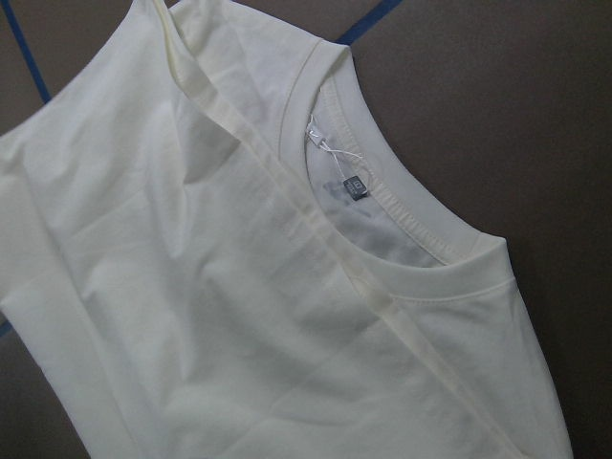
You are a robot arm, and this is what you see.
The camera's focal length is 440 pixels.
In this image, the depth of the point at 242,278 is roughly 0.33 meters.
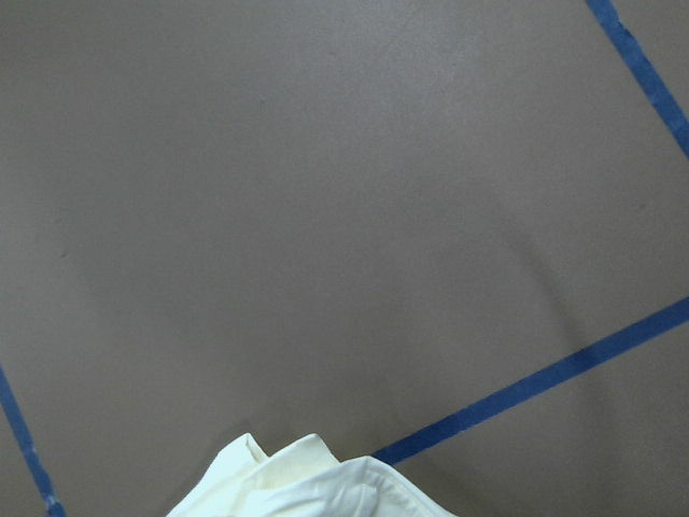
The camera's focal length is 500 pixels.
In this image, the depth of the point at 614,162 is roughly 0.25 meters.
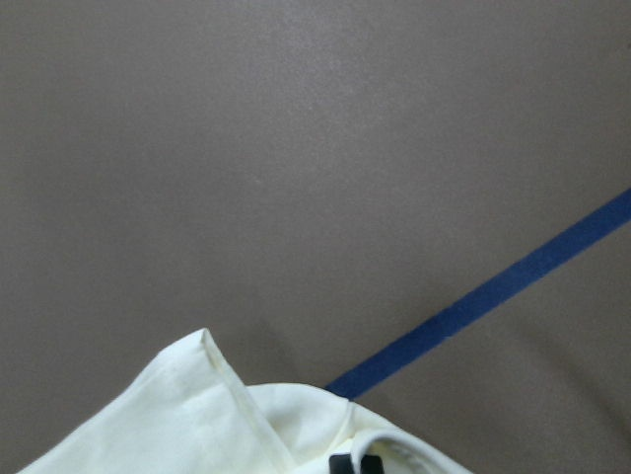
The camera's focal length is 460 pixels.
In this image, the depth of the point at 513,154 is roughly 0.19 meters.
